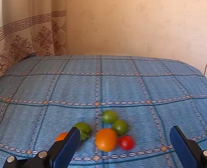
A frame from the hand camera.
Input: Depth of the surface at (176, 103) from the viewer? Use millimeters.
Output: approximately 286 millimetres
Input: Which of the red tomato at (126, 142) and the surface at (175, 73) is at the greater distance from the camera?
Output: the surface at (175, 73)
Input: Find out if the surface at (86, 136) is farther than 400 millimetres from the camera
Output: nope
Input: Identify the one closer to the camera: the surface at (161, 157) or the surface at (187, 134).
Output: the surface at (161, 157)
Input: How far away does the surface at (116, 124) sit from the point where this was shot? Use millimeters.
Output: approximately 221 millimetres
